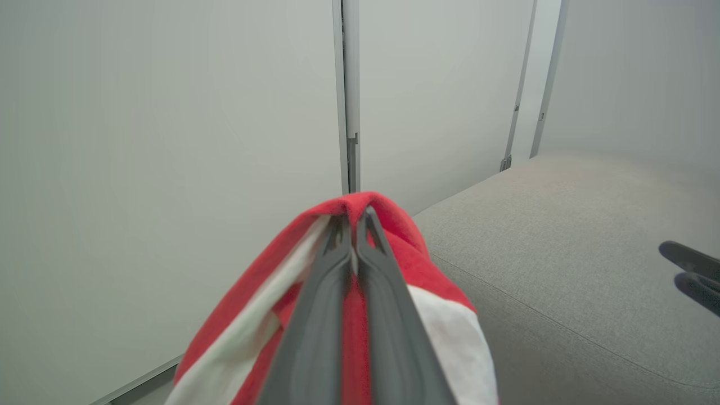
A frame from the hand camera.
From the viewpoint of this photo, pixel column 278, row 163 is 661 millimeters away.
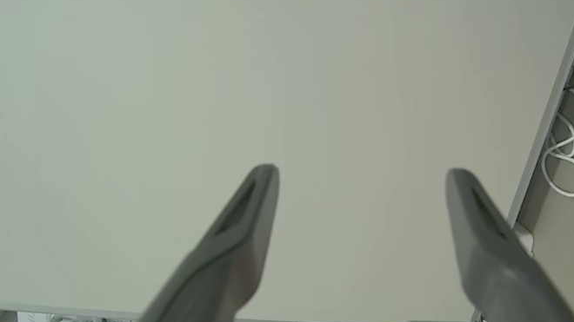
From the viewpoint of this photo, pixel column 510, row 10 is 643 millimeters away.
